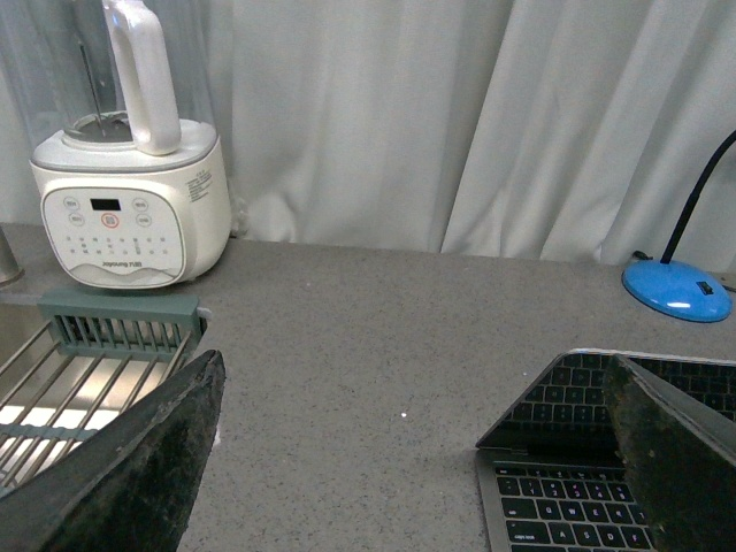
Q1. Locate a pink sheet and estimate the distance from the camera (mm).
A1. I can't tell, because I don't see any pink sheet.

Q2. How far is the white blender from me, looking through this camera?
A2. 492 millimetres

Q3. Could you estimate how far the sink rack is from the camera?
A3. 568 millimetres

